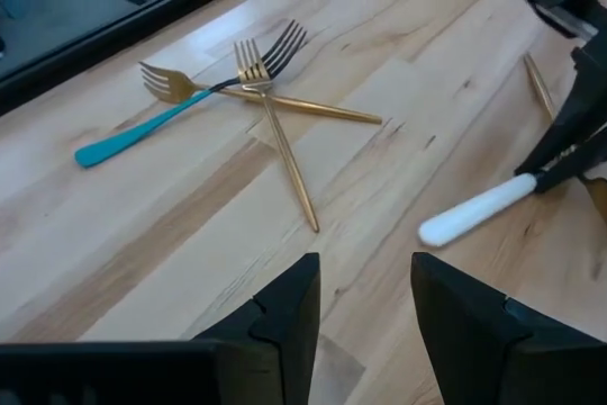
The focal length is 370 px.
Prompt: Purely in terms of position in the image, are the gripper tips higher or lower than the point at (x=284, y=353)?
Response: higher

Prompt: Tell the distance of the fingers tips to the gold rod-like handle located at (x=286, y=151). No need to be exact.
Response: ~0.17 m

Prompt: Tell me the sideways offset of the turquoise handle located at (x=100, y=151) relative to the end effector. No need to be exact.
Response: left by 0.19 m

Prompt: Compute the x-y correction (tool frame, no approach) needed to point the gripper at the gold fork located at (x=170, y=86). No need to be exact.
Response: left by 0.15 m, up by 0.05 m

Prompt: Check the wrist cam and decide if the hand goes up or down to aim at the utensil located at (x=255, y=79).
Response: up

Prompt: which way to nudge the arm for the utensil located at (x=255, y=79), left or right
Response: left

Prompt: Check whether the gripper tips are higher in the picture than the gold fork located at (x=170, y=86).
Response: no

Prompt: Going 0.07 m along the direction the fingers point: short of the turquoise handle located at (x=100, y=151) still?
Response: yes

